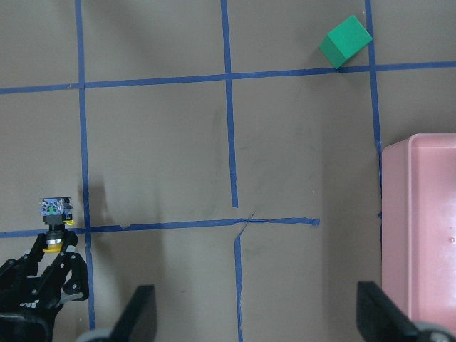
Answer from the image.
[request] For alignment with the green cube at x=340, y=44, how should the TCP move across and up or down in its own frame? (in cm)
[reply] In the gripper's frame, pointing the fingers straight at the green cube at x=340, y=44 calls for a shift of 14.8cm right and 21.0cm up.
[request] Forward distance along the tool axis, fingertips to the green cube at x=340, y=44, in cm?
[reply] Along the gripper's pointing direction, the green cube at x=340, y=44 lies ahead of the fingertips by 34.9cm.
